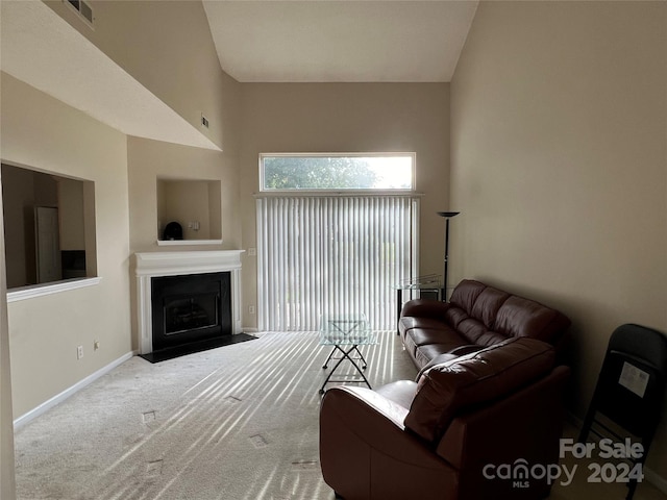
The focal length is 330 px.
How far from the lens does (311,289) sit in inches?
199

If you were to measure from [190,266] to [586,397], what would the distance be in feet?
14.3

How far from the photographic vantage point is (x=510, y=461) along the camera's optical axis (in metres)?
1.49

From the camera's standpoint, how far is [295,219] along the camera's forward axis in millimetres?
5012

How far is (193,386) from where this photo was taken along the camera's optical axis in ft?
10.6

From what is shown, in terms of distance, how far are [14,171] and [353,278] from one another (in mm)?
4288

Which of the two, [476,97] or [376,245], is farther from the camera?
[376,245]

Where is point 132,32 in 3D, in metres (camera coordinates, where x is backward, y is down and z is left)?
(-2.59, -1.69, 1.56)

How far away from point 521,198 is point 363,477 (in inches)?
109

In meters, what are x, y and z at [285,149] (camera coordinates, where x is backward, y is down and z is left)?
(-5.04, -1.52, 0.73)

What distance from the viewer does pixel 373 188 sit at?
5062mm

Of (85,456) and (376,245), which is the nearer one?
(85,456)

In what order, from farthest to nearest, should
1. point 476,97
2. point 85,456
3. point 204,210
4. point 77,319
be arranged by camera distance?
point 204,210
point 476,97
point 77,319
point 85,456

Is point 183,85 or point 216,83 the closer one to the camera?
point 183,85

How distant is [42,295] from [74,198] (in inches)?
47.5

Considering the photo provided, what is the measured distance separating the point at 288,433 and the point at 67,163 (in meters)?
3.10

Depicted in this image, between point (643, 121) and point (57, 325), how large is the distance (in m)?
4.60

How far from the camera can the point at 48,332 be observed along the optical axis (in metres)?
2.89

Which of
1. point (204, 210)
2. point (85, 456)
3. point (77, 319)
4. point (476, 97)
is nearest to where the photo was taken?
point (85, 456)

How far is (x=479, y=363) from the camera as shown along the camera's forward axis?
1.47m

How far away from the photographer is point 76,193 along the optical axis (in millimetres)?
3535

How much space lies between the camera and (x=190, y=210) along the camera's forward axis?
16.1 ft

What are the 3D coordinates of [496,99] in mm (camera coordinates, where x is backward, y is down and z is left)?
(-3621, -1639, -1775)
